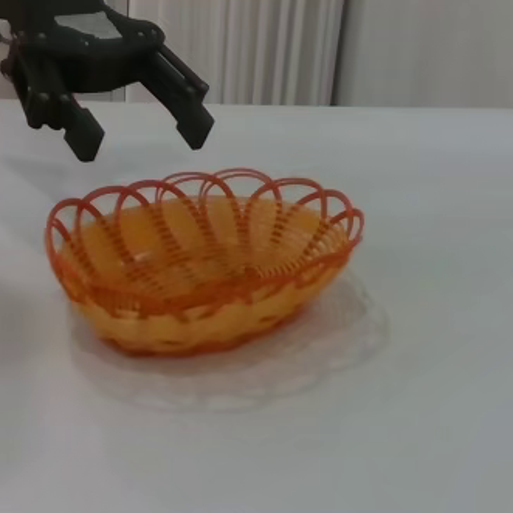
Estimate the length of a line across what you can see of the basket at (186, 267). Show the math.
Real span: about 14.9 cm
Opposite edges: (61, 281), (360, 239)
Span in the image = sqrt((360 - 61)^2 + (281 - 239)^2) = 302 px
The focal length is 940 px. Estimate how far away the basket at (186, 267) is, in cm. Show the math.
Depth = focal length * real span / span in the image = 940 * 14.9 / 302 = 46.4 cm
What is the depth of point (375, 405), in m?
0.415
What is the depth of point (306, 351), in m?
0.453
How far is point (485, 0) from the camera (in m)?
1.294
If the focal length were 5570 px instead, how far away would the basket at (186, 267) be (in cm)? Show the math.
Depth = focal length * real span / span in the image = 5570 * 14.9 / 302 = 274.8 cm
